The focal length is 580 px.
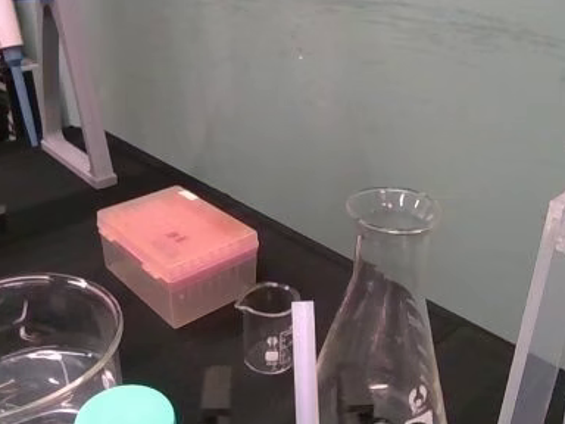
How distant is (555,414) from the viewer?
36.6 cm

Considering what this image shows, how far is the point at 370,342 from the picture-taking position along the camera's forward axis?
294 mm

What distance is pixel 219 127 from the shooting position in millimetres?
1088

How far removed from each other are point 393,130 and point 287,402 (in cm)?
49.3

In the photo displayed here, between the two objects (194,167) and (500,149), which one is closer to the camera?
(500,149)

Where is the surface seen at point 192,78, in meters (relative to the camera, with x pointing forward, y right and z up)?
(1.104, -0.175, 0.258)

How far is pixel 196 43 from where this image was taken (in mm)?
1058

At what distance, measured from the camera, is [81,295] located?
275 mm

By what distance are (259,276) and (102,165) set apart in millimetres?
254

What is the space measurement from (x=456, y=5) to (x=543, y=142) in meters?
0.181

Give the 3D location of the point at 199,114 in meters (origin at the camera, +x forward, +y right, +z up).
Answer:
(1.127, -0.164, 0.193)

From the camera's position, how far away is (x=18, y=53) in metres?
0.547

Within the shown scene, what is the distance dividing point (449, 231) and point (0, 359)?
0.607 m

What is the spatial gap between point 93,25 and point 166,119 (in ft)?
1.136

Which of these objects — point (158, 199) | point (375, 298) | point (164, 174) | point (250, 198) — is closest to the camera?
point (375, 298)

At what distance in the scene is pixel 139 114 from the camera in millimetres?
1317

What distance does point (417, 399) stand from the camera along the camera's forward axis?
0.300m

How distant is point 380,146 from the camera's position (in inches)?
31.89

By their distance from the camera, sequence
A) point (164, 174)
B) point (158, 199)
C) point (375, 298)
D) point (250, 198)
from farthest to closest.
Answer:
point (250, 198) → point (164, 174) → point (158, 199) → point (375, 298)

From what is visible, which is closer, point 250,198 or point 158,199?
point 158,199

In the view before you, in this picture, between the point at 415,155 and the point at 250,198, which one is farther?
the point at 250,198

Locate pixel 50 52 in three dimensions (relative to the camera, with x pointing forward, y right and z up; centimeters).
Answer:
(65.5, -27.1, 18.7)

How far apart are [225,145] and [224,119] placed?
0.051 m
